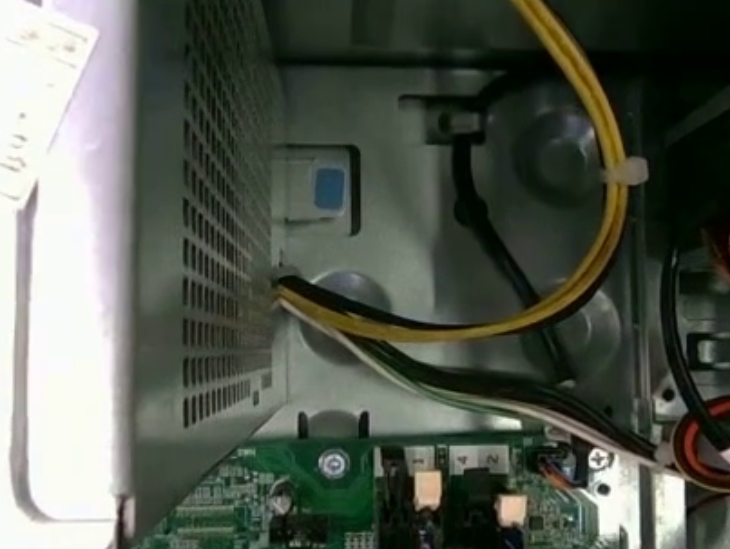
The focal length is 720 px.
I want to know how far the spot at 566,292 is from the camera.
15.2 centimetres.
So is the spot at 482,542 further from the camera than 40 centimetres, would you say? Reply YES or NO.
NO.
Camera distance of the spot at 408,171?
21.3 centimetres.
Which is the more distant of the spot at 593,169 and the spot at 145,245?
The spot at 593,169.
